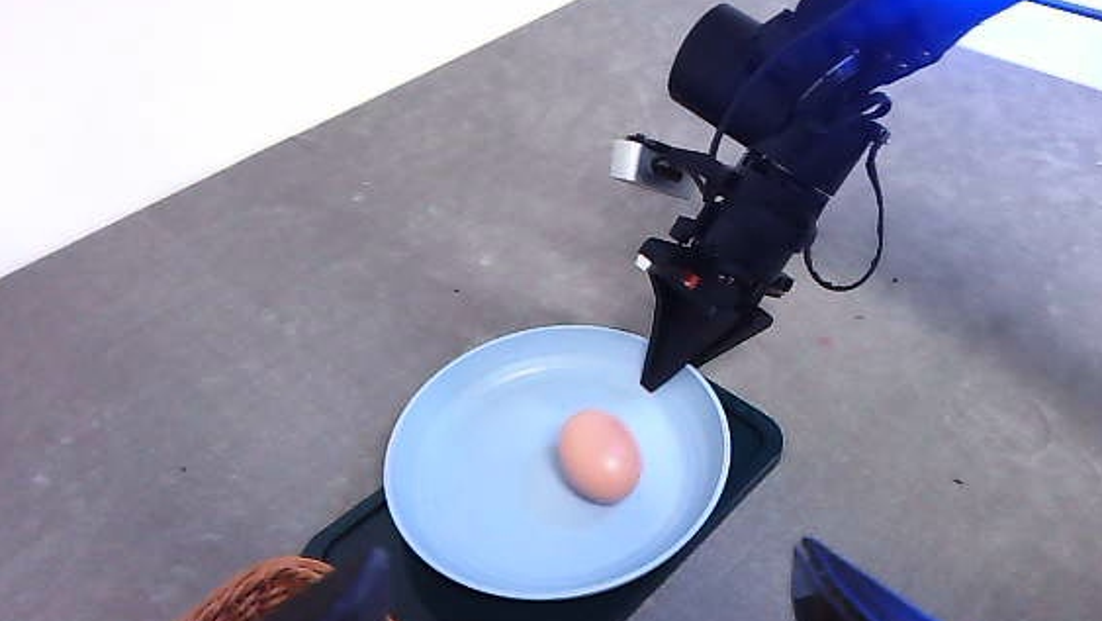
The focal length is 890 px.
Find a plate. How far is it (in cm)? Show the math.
Pixel: (480, 498)
Edges: (386, 462), (729, 462)
Size in pixels = 729 - 386 = 343 px
Physical size: about 20.4 cm
Distance from the camera = focal length * physical size / size in pixels = 890 * 20.4 / 343 = 52.9 cm
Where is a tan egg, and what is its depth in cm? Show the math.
Pixel: (601, 461)
Edges: (599, 412), (599, 502)
Size in pixels = 502 - 412 = 90 px
Physical size: about 5.8 cm
Distance from the camera = focal length * physical size / size in pixels = 890 * 5.8 / 90 = 57.4 cm
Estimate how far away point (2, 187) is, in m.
0.686
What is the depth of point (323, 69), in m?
0.854
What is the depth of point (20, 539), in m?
0.531
